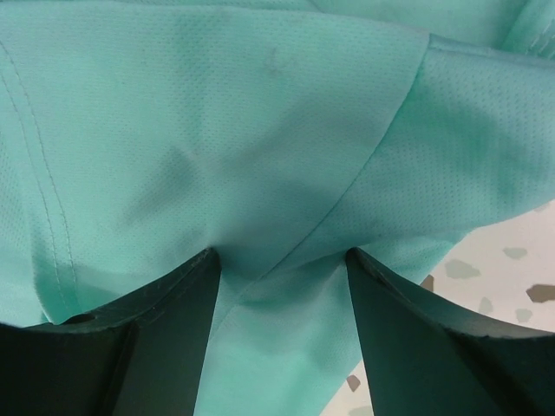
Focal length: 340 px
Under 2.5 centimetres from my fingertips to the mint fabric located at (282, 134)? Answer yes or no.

No.

